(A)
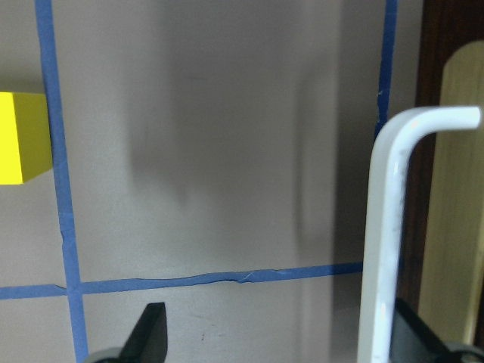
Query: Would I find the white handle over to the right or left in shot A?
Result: right
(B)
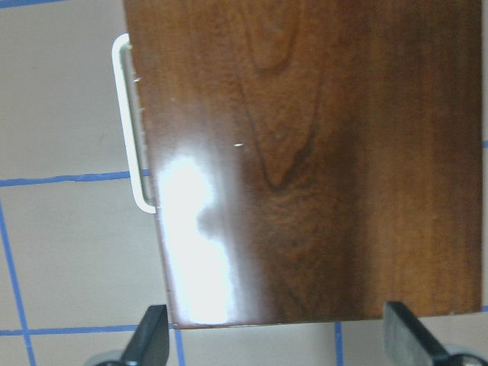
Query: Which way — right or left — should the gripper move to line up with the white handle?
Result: left
